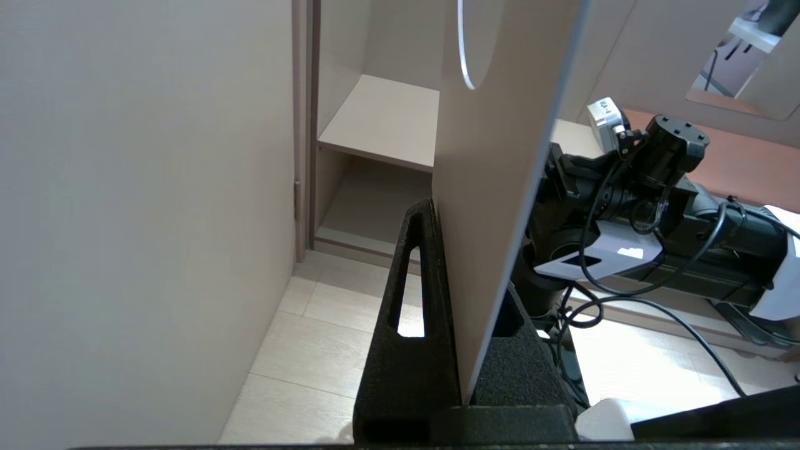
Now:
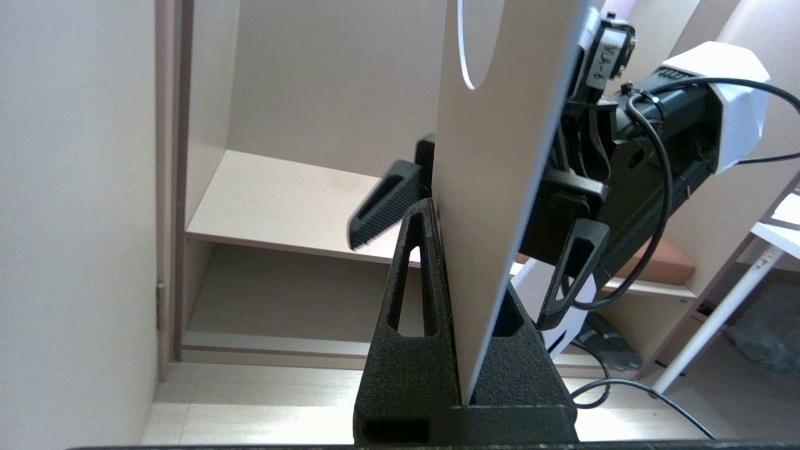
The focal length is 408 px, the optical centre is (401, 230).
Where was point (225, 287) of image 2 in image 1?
[354, 196]
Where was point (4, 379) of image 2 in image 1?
[184, 207]
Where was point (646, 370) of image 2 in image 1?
[797, 354]
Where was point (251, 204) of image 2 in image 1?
[375, 123]
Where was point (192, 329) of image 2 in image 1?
[324, 225]
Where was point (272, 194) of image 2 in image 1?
[395, 115]
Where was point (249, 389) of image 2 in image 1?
[362, 280]
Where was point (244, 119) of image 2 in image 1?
[378, 45]
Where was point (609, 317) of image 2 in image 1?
hidden
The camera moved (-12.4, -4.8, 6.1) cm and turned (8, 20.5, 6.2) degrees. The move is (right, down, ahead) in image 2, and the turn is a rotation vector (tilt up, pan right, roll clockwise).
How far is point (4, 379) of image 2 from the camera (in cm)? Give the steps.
Match in image 1: (184, 207)
Lens distortion: small
With the camera's turn undone = (184, 207) rotated by (-8, -20.5, -6.2) degrees = (-61, 308)
Shift in y = 308 - 379 = -71 px
Pixels from centre = 308 - 230 = 78 px
Depth = (focal length * move down - pixels from centre * move ahead) / shift = (408 * (-4.8) - 78 * 6.1) / (-71) = (-1958.4 - 475.8) / (-71) = -2434.2 / (-71) = 34.3 cm
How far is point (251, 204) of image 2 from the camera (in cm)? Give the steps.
Match in image 1: (375, 123)
Lens distortion: small
With the camera's turn undone = (375, 123) rotated by (-8, -20.5, -6.2) degrees = (212, 187)
Shift in x = 212 - 251 = -39 px
Pixels from centre = 212 - 401 = -189 px
Depth = (focal length * move right - pixels from centre * move ahead) / shift = (408 * (-12.4) - (-189) * 6.1) / (-39) = (-5059.2 - (-1152.9)) / (-39) = -3906.3 / (-39) = 100.2 cm
